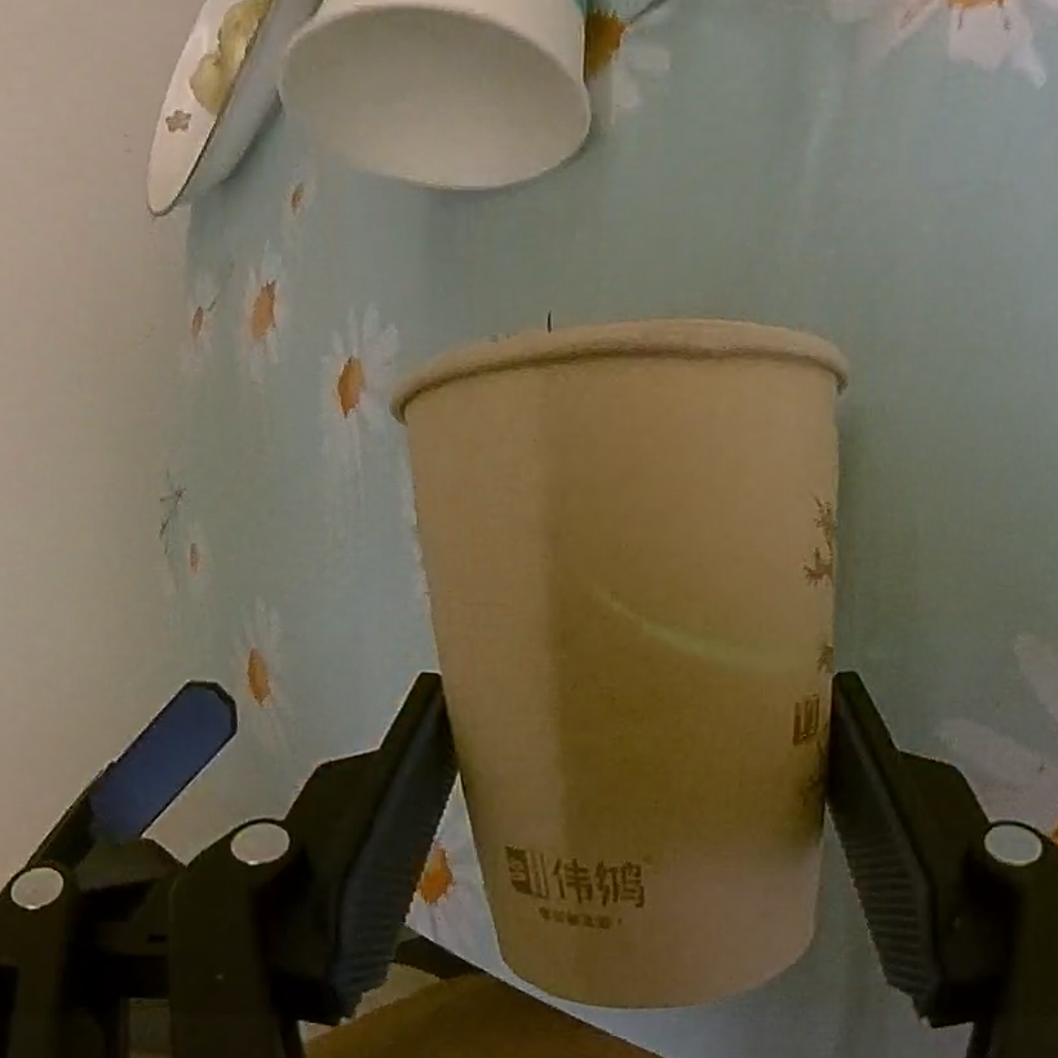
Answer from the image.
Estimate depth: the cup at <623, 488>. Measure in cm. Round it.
9cm.
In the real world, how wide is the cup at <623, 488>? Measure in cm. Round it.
5cm.
